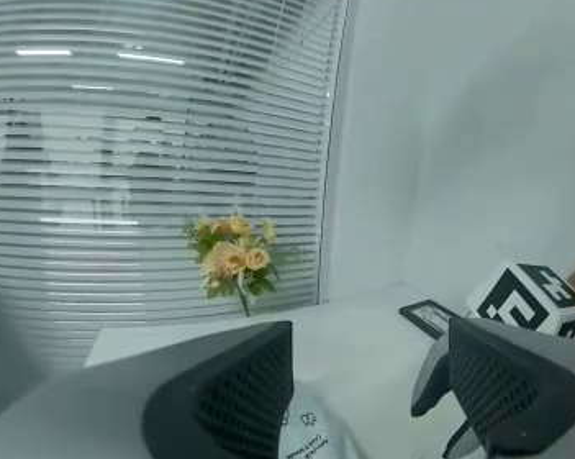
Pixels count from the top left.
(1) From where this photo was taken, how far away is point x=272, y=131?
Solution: 0.552 m
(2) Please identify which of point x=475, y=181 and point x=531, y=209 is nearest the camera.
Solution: Point x=531, y=209
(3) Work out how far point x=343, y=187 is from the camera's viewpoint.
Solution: 0.608 m
